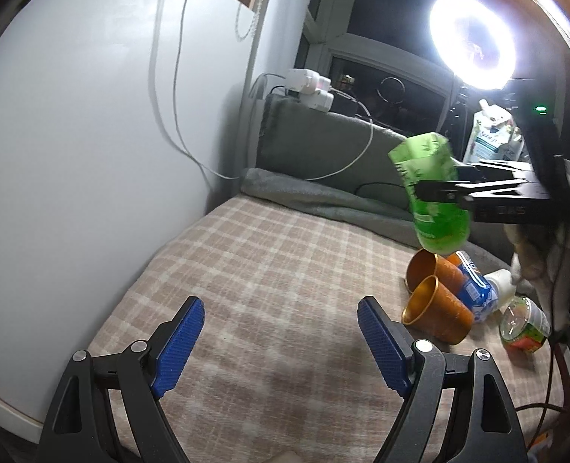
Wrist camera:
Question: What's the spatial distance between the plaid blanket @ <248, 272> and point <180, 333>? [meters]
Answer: approx 0.20 m

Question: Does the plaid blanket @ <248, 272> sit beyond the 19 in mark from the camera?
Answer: No

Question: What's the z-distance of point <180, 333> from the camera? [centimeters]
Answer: The camera is 8 cm from point <180, 333>.

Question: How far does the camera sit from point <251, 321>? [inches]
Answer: 9 in or so.

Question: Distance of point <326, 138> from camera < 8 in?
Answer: No

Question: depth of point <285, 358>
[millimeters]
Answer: The depth is 192 mm.

